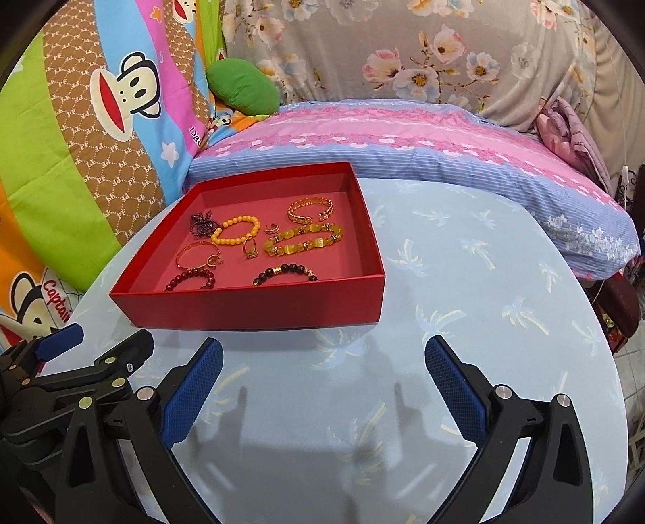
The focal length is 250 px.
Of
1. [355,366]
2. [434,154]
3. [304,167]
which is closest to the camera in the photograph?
[355,366]

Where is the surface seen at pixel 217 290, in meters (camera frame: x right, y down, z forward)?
(-0.073, 0.013, 0.159)

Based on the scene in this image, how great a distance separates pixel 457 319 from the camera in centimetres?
18.4

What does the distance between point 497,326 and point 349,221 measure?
0.204 metres

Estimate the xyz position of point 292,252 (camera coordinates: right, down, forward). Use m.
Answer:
(-0.032, -0.020, 0.261)

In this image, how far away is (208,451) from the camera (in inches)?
4.80

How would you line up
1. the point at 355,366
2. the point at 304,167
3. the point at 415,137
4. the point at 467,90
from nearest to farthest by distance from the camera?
the point at 355,366 < the point at 304,167 < the point at 415,137 < the point at 467,90

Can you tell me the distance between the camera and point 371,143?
0.457m

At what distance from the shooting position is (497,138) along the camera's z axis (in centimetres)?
59.2

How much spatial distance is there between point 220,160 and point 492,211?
52.7 cm

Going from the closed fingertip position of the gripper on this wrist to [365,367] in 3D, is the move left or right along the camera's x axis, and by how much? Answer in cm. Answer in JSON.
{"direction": "right", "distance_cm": 2.8}

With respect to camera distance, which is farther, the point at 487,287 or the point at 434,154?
the point at 434,154

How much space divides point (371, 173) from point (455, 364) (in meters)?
0.412

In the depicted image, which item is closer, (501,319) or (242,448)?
(242,448)

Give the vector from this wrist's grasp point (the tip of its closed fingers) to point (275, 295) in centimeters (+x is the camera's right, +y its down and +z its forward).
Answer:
(-3.3, -2.0, 3.4)

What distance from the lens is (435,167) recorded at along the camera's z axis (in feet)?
1.295

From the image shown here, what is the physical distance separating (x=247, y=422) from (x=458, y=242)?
0.270 m

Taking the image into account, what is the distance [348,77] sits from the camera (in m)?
0.889

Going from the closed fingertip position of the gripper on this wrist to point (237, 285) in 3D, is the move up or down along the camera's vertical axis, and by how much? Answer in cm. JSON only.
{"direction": "up", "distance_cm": 2.3}

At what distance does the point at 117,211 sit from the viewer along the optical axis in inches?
12.24

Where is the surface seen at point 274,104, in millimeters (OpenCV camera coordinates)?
(-203, -686, 847)

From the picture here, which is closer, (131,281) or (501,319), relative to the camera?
(501,319)

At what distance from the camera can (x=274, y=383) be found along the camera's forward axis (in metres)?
0.161

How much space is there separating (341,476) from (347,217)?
273 millimetres

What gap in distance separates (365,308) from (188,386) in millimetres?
130

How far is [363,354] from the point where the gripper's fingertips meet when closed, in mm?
56

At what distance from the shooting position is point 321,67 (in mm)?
863
